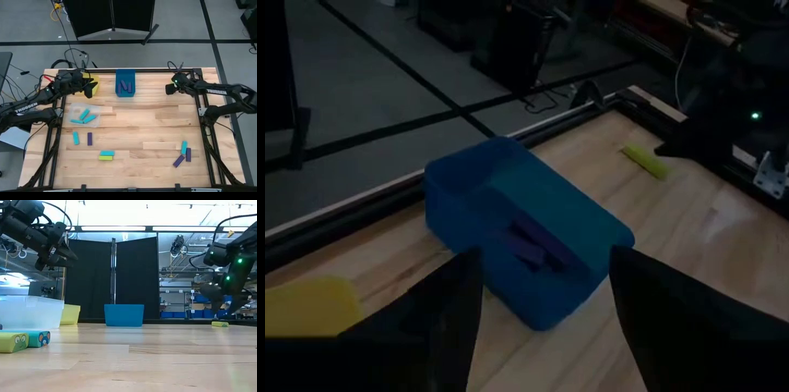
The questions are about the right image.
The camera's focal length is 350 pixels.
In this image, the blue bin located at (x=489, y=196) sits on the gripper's left.
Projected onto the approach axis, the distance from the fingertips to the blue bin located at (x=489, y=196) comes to 29.6 cm.
